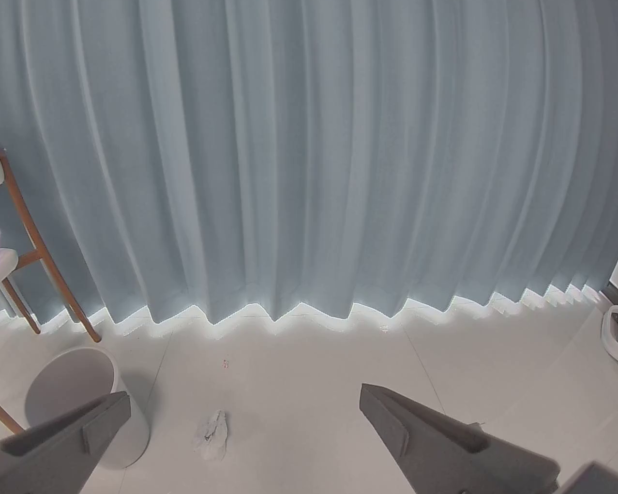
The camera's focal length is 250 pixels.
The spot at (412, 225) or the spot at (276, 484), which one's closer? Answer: The spot at (276, 484).
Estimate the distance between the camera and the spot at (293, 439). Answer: ~526 mm.
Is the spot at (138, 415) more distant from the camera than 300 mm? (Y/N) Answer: Y.
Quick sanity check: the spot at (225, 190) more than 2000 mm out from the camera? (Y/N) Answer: N.
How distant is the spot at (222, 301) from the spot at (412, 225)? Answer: ~694 mm.
